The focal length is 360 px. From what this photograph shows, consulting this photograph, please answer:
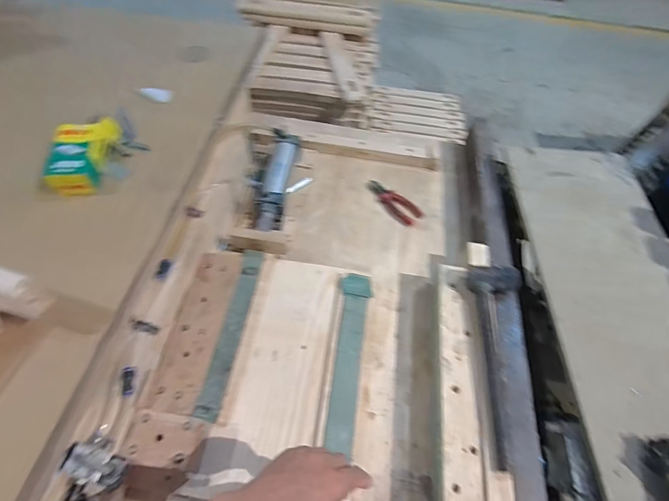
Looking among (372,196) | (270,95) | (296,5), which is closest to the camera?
(372,196)

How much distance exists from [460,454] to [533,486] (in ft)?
0.347

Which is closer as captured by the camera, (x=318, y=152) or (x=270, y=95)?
(x=318, y=152)

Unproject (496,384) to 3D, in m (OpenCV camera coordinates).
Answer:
(0.259, 0.214, 0.577)

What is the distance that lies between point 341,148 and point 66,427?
77.2cm

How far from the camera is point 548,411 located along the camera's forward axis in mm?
603

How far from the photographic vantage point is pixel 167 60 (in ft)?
2.931

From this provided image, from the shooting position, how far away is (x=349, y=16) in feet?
4.314

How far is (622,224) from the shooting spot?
2.401 ft

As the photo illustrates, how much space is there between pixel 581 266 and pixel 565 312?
0.106 m

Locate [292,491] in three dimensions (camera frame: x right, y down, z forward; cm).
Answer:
(-4.1, 23.3, 35.0)

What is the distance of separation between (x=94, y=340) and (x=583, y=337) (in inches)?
29.28

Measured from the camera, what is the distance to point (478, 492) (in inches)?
20.12

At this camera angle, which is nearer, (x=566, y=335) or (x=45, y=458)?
(x=45, y=458)

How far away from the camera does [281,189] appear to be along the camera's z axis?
0.821m

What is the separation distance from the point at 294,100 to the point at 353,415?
0.958 m

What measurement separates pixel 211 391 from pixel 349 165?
60.9 centimetres

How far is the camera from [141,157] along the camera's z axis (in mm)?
703

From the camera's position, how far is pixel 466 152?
3.195 feet

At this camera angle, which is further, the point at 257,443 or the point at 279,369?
the point at 279,369

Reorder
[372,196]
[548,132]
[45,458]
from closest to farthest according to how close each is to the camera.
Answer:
[45,458], [372,196], [548,132]

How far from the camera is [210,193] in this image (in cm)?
75.1

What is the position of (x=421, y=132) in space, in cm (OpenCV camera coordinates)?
(44.3, -60.4, 184.7)
